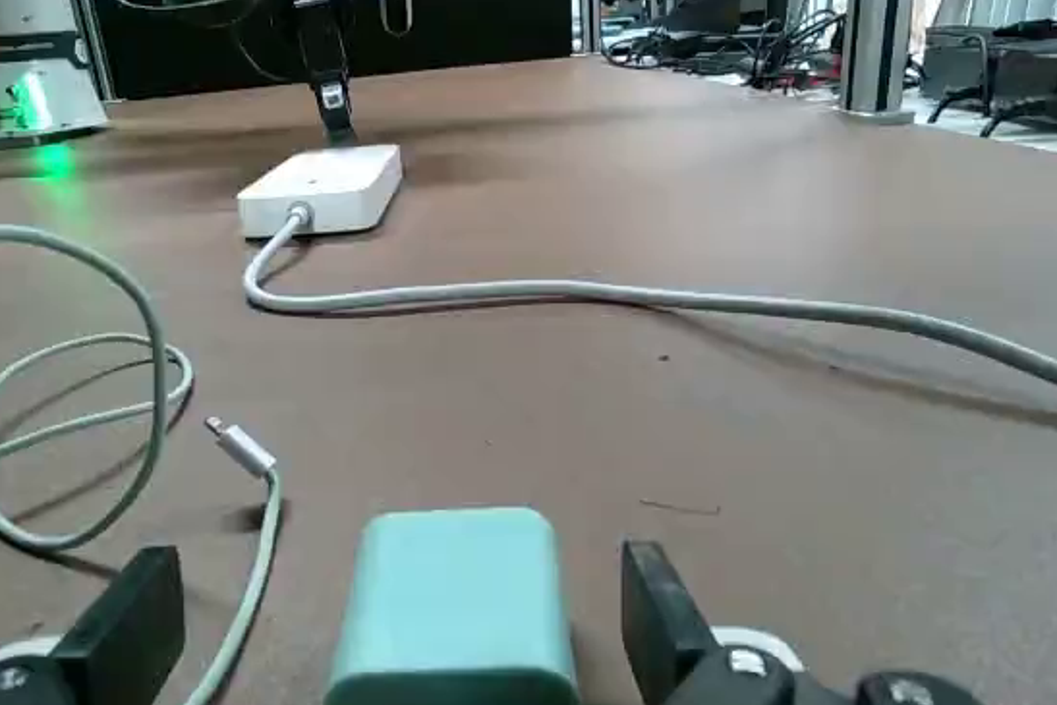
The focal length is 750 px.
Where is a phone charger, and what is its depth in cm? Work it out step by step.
Pixel: (451, 615)
Edge pixels: (342, 628), (569, 628)
Size in the image = 569 − 342 = 227 px
True size ≈ 4.0 cm
Depth = focal length × true size ÷ size in the image = 750 × 4.0 ÷ 227 = 13.2 cm
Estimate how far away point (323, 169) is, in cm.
53.2
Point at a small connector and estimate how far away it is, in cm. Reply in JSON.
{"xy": [244, 445], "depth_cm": 21.1}
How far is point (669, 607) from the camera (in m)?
0.113
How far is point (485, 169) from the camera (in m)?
0.622
